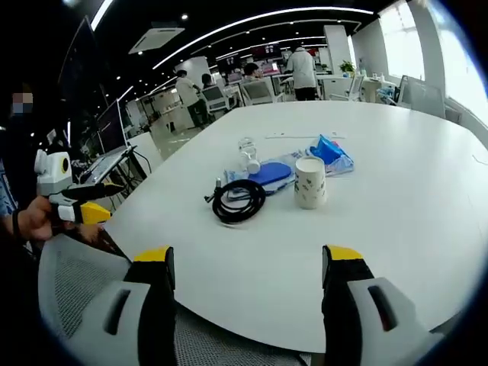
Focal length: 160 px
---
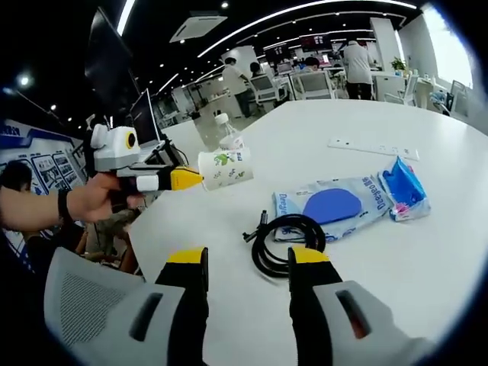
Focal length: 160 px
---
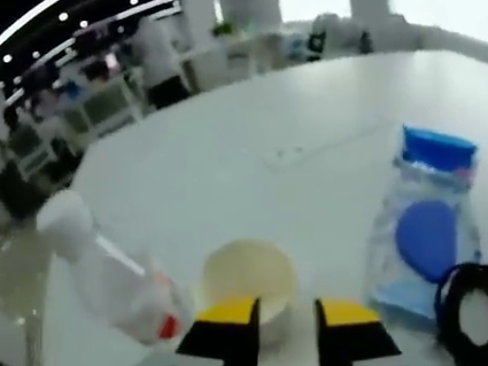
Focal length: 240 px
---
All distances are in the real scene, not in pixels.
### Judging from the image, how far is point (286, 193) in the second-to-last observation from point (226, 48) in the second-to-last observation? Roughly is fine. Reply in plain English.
Measured in 3D, the distance from point (286, 193) in the second-to-last observation to point (226, 48) in the second-to-last observation is 20 feet.

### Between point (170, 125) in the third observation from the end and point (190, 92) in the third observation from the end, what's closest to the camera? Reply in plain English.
Between point (170, 125) in the third observation from the end and point (190, 92) in the third observation from the end, the one more in the foreground is point (190, 92) in the third observation from the end.

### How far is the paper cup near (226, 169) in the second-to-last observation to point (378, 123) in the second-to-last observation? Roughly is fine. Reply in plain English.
Point (378, 123) in the second-to-last observation lies at a distance from the paper cup near (226, 169) in the second-to-last observation of about 2 feet.

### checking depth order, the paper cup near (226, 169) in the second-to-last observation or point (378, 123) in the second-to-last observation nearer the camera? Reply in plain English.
For the paper cup near (226, 169) in the second-to-last observation versus point (378, 123) in the second-to-last observation, closer to the camera is the paper cup near (226, 169) in the second-to-last observation.

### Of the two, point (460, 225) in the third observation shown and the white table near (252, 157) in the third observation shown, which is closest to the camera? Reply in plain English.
Of point (460, 225) in the third observation shown and the white table near (252, 157) in the third observation shown, the camera is closer to point (460, 225) in the third observation shown.

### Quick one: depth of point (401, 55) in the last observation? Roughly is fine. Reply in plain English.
The range from the camera to point (401, 55) in the last observation is 3 feet.

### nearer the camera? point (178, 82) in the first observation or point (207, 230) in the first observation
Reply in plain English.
Of point (207, 230) in the first observation and point (178, 82) in the first observation, the one nearer the lens is point (207, 230) in the first observation.

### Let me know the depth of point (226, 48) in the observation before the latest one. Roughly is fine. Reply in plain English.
The distance from the camera to point (226, 48) in the observation before the latest one is 14 feet.

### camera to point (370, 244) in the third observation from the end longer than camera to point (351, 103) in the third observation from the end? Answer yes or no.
No

